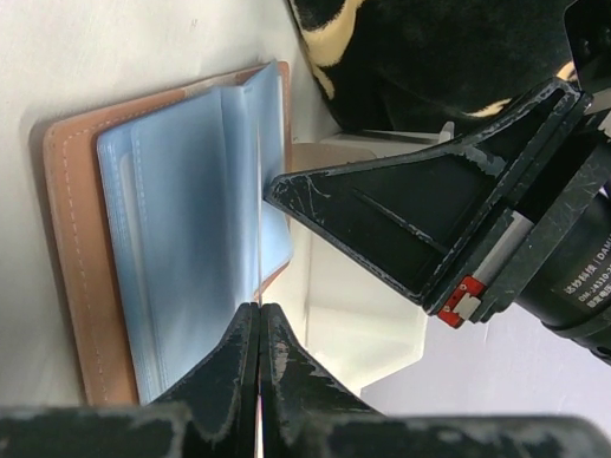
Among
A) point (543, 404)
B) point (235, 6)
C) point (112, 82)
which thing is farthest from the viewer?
point (543, 404)

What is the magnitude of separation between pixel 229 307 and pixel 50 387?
8.0 centimetres

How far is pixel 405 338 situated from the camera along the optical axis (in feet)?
1.071

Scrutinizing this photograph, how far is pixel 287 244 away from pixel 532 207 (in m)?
0.114

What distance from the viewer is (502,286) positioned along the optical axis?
0.191 meters

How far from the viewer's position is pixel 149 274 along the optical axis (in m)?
0.132

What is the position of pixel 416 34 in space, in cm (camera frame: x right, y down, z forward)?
(6.4, -11.3, 30.8)

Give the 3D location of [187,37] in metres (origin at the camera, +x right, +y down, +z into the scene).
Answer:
(-0.037, -0.060, 0.159)

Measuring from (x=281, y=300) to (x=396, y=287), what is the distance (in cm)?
9.7

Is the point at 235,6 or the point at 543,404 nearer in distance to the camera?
the point at 235,6

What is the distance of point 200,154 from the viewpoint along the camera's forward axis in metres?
0.154

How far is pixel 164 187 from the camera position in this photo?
13.6 cm

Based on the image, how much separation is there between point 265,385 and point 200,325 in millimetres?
85

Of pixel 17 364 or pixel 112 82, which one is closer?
pixel 17 364

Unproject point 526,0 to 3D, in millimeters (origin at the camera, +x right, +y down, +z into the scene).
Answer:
(110, -114, 268)

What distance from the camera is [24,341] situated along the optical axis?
0.345ft

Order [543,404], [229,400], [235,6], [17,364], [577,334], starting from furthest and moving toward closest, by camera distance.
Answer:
[543,404] → [577,334] → [235,6] → [17,364] → [229,400]

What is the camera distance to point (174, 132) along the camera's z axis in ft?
0.451

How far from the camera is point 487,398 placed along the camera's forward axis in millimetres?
734

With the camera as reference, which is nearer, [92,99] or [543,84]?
[92,99]

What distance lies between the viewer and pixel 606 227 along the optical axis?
0.656 feet

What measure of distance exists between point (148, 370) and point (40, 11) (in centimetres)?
9.2

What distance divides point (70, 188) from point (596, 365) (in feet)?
2.565
